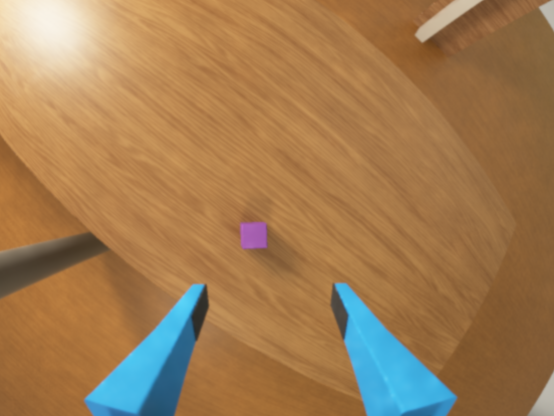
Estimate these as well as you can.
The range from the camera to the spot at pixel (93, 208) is 35.6cm.
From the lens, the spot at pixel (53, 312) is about 86.6cm away.
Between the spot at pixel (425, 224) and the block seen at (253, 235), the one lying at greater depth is the spot at pixel (425, 224).
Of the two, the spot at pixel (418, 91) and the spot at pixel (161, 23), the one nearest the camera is the spot at pixel (161, 23).
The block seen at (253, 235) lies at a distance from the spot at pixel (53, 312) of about 113.9cm.
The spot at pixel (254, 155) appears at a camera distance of 40.6cm.
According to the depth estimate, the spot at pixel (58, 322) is 87.0cm from the camera.
